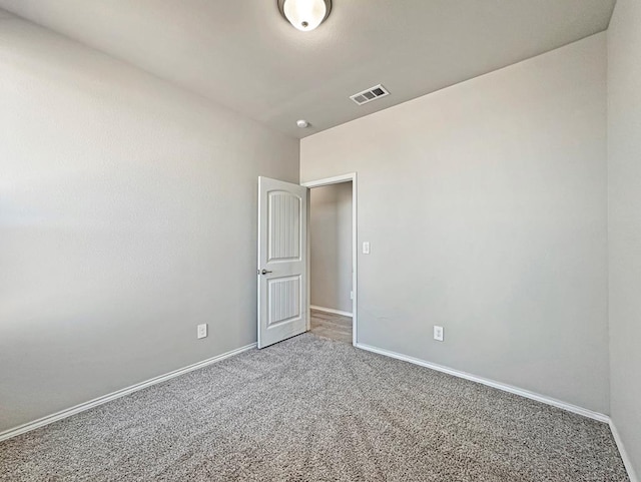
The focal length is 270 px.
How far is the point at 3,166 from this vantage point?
5.38 feet

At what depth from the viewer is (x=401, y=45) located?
76.5 inches

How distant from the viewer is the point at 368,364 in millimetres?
2623

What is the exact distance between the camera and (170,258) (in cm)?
238

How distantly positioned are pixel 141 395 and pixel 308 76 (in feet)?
9.51

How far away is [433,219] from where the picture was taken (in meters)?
2.54

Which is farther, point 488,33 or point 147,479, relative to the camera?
point 488,33

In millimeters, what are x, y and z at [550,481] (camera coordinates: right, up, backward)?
(1114, -1165, -1312)

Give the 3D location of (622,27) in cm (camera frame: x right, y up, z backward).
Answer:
(166, 118, -149)

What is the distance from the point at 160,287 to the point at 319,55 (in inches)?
89.5

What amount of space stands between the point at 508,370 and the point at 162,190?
3.19 metres

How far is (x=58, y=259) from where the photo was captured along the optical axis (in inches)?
71.7

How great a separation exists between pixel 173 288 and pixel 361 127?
253cm

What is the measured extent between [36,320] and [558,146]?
12.2ft

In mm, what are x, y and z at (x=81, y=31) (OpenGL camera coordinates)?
(-1598, 1400, -1811)

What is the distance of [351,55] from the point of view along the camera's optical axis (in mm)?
2045

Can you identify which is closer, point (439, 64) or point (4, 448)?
point (4, 448)

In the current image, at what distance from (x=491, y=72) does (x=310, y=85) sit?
1.51 meters

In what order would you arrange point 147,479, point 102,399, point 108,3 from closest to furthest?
point 147,479, point 108,3, point 102,399

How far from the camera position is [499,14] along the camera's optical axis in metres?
1.67

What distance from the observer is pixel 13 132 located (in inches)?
65.9

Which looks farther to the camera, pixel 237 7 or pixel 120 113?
pixel 120 113

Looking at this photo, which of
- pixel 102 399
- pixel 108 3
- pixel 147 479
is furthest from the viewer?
pixel 102 399
